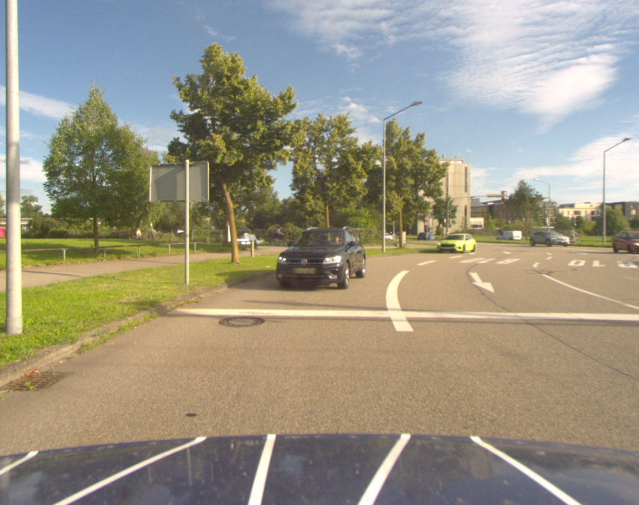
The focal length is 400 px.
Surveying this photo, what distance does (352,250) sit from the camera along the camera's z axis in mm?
11881

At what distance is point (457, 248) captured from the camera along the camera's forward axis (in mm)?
30196

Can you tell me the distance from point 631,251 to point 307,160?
22209mm

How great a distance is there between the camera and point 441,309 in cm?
857

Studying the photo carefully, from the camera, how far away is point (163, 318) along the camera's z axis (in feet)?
24.4

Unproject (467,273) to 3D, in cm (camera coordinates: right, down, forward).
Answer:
(526, 74, 1544)

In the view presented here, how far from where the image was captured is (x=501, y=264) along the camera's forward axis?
1917 cm

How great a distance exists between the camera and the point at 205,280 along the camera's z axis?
12.2m

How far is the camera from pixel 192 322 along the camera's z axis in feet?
23.6

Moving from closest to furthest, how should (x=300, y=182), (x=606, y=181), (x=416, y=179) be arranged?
(x=300, y=182)
(x=416, y=179)
(x=606, y=181)

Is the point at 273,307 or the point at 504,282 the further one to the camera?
the point at 504,282

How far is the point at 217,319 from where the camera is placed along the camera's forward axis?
7.36 meters

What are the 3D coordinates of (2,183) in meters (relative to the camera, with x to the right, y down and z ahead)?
(-4.44, -0.95, 4.98)

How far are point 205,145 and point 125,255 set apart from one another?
979cm

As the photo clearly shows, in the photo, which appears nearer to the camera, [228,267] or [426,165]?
[228,267]

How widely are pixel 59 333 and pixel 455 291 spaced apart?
30.2 feet

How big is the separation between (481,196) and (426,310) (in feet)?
131

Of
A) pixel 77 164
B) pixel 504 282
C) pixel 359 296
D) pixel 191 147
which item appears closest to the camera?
pixel 359 296

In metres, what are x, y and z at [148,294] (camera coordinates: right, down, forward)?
(-4.31, 1.05, 9.50)

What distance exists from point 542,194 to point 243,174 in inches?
2676

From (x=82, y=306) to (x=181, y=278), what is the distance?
518 centimetres

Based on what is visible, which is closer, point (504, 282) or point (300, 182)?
point (504, 282)

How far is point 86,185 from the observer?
17.6m
